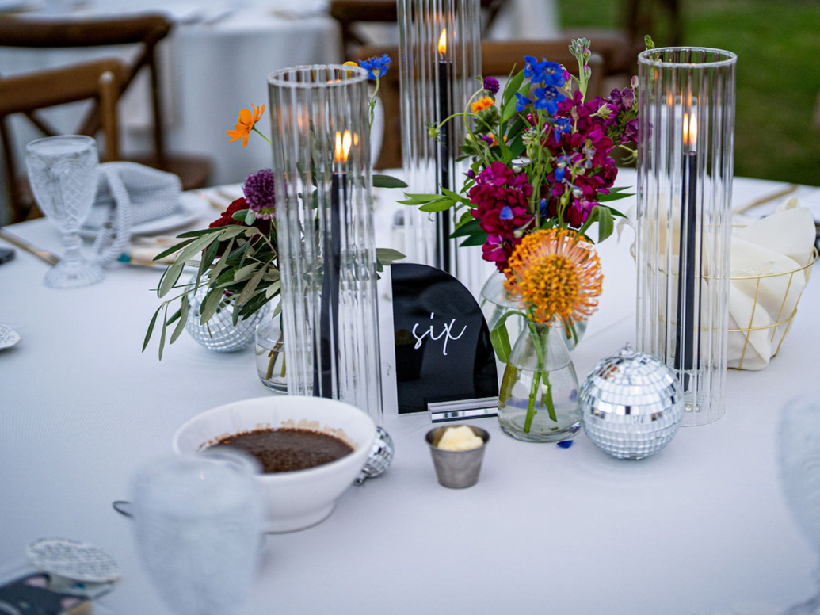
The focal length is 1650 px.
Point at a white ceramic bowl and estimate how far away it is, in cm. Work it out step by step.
Position in the image: (299, 484)
Opposite edges: (189, 420), (359, 473)
Size in the image = sqrt((359 - 189)**2 + (473 - 420)**2) = 178 px
True size ~ 13.6 cm
Depth = focal length * true size / size in the image = 1650 * 13.6 / 178 = 126.1 cm
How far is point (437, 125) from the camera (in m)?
1.53
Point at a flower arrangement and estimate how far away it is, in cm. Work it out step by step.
Position in the image: (539, 203)
Opposite edges: (528, 429), (549, 62)
Size in the image = sqrt((549 - 528)**2 + (429 - 62)**2) = 368 px
True size ~ 29.6 cm
Depth = focal length * true size / size in the image = 1650 * 29.6 / 368 = 132.7 cm
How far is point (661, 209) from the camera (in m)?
1.35
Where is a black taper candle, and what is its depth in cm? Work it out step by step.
Position in the image: (688, 255)
Opposite edges: (686, 388), (691, 116)
Size in the image = sqrt((691 - 686)**2 + (388 - 116)**2) = 272 px
True size ~ 22.4 cm
Depth = focal length * true size / size in the image = 1650 * 22.4 / 272 = 135.9 cm
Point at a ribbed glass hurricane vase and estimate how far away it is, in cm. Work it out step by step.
Position in the image: (687, 216)
Opposite edges: (684, 47), (691, 422)
Size in the image = sqrt((691 - 684)**2 + (422 - 47)**2) = 375 px
True size ~ 30.7 cm
Depth = focal length * true size / size in the image = 1650 * 30.7 / 375 = 135.1 cm
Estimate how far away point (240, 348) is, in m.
1.54
